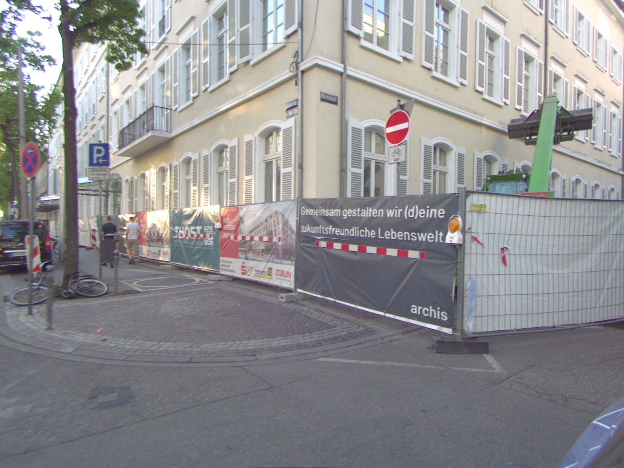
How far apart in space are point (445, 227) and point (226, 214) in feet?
21.0

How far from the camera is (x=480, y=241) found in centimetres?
509

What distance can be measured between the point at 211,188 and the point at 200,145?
5.62ft

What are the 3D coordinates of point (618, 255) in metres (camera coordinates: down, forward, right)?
(0.32, 6.23, 4.74)

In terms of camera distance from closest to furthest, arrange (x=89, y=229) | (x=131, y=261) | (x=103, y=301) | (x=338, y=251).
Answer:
(x=338, y=251) < (x=103, y=301) < (x=131, y=261) < (x=89, y=229)

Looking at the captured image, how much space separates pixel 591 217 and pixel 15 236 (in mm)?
15514

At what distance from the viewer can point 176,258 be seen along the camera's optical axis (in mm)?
12699

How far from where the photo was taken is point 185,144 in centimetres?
1377

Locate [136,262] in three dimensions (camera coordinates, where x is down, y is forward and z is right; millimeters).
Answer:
(1085, 15129, -6999)

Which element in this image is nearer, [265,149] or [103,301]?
[103,301]

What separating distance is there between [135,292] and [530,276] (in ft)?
25.1

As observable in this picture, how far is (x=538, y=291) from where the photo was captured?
18.1ft

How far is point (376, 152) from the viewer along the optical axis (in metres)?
9.76

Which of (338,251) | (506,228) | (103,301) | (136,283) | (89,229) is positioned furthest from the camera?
(89,229)

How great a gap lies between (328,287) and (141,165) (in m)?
14.3

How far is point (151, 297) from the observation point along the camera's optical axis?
25.8 feet

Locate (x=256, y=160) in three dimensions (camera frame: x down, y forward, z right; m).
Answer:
(-1.86, 10.17, -1.49)

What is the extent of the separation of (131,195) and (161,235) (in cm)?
669

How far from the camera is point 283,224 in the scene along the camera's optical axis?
27.0 feet

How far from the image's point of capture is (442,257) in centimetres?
529

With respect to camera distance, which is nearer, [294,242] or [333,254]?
[333,254]

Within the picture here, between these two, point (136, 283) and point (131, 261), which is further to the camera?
point (131, 261)

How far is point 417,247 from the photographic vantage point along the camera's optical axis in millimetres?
5625
